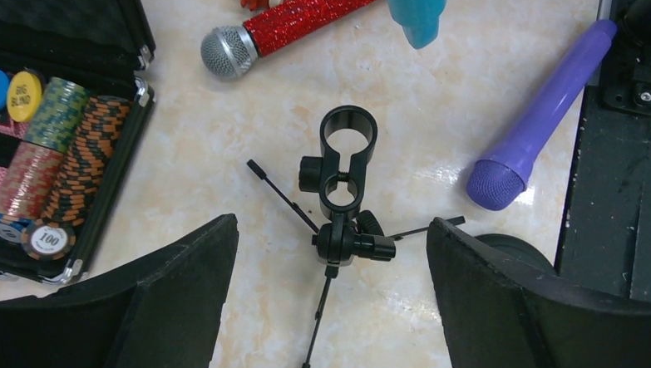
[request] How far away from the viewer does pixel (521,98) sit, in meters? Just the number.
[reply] 0.370
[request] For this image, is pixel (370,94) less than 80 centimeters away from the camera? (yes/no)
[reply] Yes.
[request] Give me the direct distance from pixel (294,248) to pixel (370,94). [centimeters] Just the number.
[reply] 17.8
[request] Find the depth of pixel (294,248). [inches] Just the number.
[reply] 13.7
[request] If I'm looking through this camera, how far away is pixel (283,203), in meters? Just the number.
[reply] 0.358
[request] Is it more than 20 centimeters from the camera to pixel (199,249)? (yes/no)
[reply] No.
